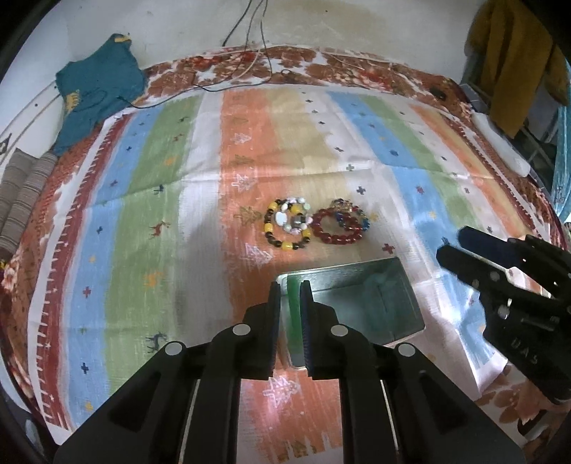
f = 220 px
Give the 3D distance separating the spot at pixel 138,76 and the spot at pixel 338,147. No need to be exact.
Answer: 0.81 m
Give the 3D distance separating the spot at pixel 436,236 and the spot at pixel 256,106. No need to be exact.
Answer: 0.50 m
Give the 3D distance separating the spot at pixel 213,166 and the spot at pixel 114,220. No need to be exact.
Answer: 0.20 m
